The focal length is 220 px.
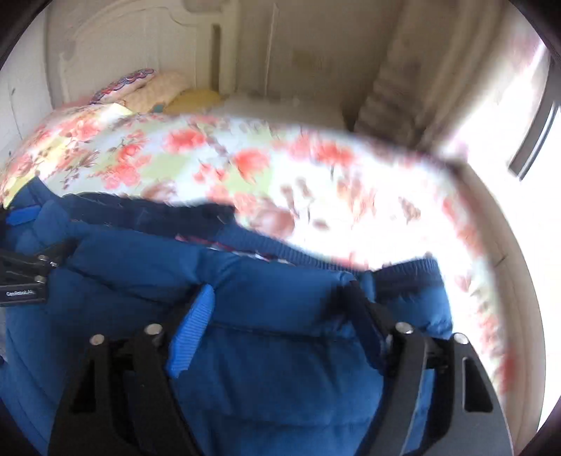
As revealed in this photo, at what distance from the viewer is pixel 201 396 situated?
81mm

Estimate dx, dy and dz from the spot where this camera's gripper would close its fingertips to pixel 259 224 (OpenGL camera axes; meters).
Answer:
(-0.018, 0.042, -0.060)

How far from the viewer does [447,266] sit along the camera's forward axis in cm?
18.1

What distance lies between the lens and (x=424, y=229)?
209mm

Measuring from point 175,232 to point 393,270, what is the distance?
0.15 meters

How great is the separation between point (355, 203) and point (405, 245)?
2.70 inches

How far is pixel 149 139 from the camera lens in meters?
0.27

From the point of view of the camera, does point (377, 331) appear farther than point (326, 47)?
No

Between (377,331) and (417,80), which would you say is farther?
(417,80)

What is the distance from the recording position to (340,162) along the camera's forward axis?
265mm

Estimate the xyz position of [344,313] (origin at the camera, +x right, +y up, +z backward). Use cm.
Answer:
(3.6, -4.5, -10.9)

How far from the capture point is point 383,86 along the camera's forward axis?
548mm

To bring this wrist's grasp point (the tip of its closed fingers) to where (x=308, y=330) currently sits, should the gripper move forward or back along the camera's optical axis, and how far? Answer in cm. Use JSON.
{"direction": "back", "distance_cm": 2.2}

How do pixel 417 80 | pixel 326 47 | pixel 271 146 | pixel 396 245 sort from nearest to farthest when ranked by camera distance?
pixel 396 245, pixel 271 146, pixel 417 80, pixel 326 47

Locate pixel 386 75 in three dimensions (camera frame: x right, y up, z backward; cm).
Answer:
(36.0, 52.2, -52.2)

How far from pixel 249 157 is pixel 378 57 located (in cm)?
91.8

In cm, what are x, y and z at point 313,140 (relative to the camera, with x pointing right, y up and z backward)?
(4.9, 13.0, -29.1)

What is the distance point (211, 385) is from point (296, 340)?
5.2cm

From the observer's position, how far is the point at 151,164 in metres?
0.23

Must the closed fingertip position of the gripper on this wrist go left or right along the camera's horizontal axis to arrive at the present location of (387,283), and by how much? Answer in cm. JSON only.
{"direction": "right", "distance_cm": 6.8}

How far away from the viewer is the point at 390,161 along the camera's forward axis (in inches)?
11.33

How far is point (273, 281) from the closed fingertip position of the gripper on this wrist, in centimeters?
1.5

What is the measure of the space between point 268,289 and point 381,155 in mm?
283

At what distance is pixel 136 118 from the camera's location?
32.2cm

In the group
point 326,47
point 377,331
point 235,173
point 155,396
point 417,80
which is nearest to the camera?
point 155,396

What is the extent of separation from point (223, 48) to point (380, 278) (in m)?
1.07
